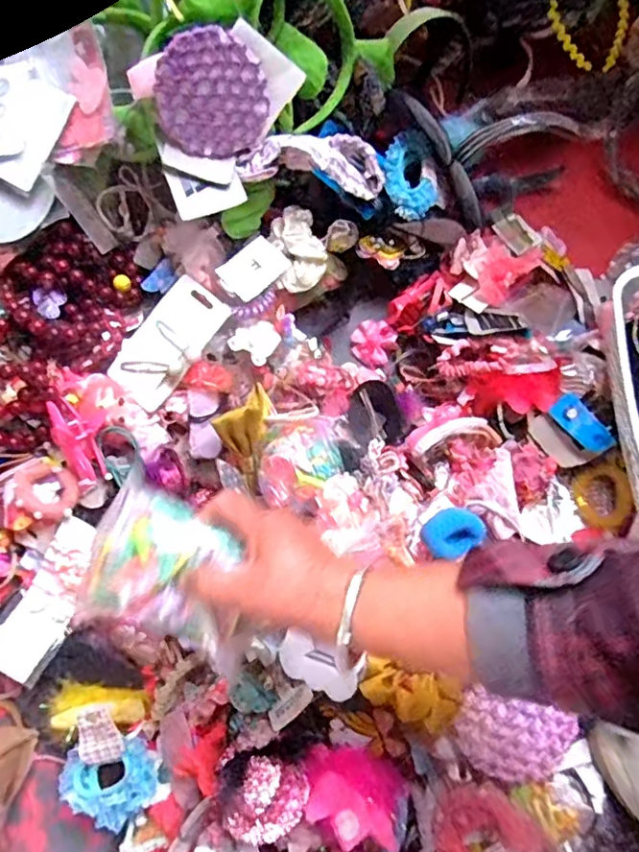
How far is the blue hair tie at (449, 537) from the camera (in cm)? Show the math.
Edges: (428, 551), (478, 516)
True size ≈ 5.3 cm
Size in the image = √((478 − 428)² + (551 − 516)²) = 61 px
Focal length ≈ 590 px
Distance from the camera = focal length × true size ÷ size in the image = 590 × 5.3 ÷ 61 = 51.3 cm
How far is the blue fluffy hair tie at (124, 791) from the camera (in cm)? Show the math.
Edges: (59, 783), (163, 783)
True size ≈ 8.8 cm
Size in the image = 163 − 59 = 104 px
Distance from the camera = focal length × true size ÷ size in the image = 590 × 8.8 ÷ 104 = 49.9 cm
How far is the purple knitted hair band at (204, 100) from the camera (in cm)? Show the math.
Edges: (211, 24), (211, 159)
True size ≈ 11.6 cm
Size in the image = 159 − 24 = 135 px
Distance from the camera = focal length × true size ÷ size in the image = 590 × 11.6 ÷ 135 = 50.7 cm
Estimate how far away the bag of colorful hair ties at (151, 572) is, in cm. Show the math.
Edges: (85, 573), (249, 637)
True size ≈ 11.9 cm
Size in the image = √((249 − 85)² + (637 − 573)²) = 176 px
Distance from the camera = focal length × true size ÷ size in the image = 590 × 11.9 ÷ 176 = 39.9 cm
